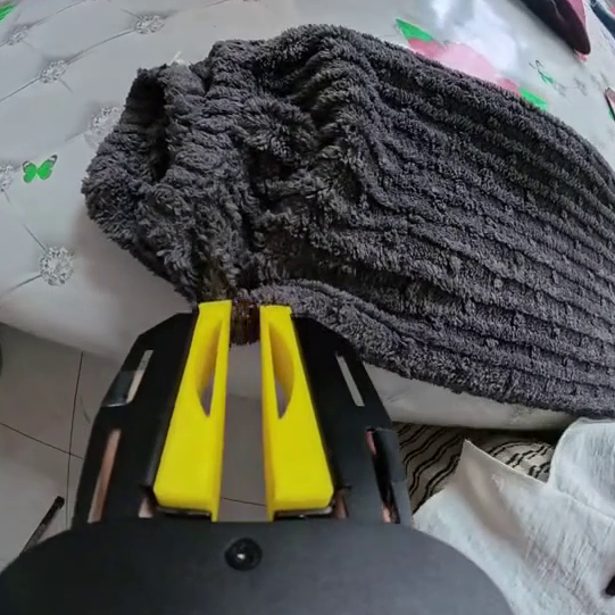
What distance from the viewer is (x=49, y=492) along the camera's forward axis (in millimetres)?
907

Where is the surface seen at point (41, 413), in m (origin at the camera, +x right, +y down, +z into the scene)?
(-1.034, 0.433, 0.934)

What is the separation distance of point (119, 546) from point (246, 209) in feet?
0.624

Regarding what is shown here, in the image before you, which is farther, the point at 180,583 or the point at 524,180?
the point at 524,180

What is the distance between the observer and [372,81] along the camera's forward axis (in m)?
0.231

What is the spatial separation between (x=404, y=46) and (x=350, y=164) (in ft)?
0.899

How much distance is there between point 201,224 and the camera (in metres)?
0.177

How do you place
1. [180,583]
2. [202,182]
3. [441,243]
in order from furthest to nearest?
[441,243] → [202,182] → [180,583]

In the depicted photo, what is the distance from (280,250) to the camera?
207mm

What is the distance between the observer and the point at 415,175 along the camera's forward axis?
25.6 centimetres

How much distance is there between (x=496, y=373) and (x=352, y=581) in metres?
0.264

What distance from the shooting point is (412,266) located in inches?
9.06

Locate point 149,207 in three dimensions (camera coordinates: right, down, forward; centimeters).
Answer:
(-9.4, -6.2, 17.2)

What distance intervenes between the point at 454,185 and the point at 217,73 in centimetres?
22.2

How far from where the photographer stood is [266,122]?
194mm

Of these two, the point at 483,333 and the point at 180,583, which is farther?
the point at 483,333

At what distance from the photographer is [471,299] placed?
0.256 m

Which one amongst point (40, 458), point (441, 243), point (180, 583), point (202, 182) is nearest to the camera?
point (180, 583)

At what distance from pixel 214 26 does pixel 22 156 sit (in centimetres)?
25.4

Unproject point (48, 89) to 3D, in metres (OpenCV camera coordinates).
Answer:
(-0.272, -0.245, 0.222)

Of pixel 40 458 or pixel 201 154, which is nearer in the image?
pixel 201 154

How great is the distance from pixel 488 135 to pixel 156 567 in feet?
1.221

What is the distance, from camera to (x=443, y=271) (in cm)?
24.0
